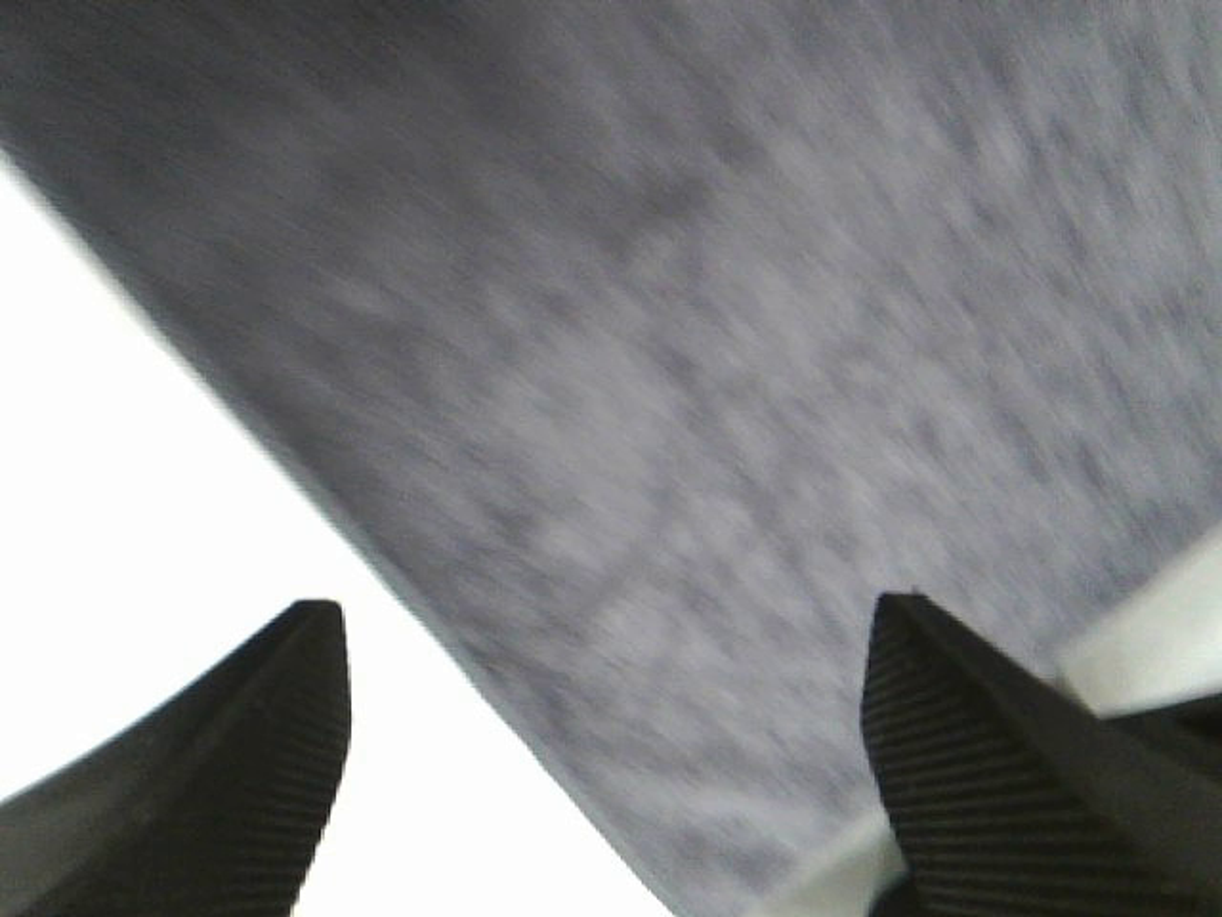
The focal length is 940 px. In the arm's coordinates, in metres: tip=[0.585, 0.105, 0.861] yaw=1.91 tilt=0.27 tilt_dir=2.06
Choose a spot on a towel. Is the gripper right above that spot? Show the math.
Towel: at (726, 381)
Going straight down, the gripper lands at: (464, 377)
Error right in the picture ≈ 0.073 m
Error up in the picture ≈ -0.006 m
Picture right, in the arm's axes = (cos(yaw), sin(yaw)) = (cos(1.91), sin(1.91)) = (-0.333, 0.943)
Picture up, in the arm's axes = (-sin(yaw), cos(yaw)) = (-0.943, -0.333)
Move = error right · picture right + error up · picture up = 0.073 · (-0.333, 0.943) + (-0.006) · (-0.943, -0.333) = (-0.019, 0.071) m
New position = tip + move = (0.585, 0.105) + (-0.019, 0.071) = (0.566, 0.176) m
Length of the move = √((-0.019)² + 0.071²) = 0.073 m
Lined up (within 0.02 m)? 0.073 ≥ 0.02, so no
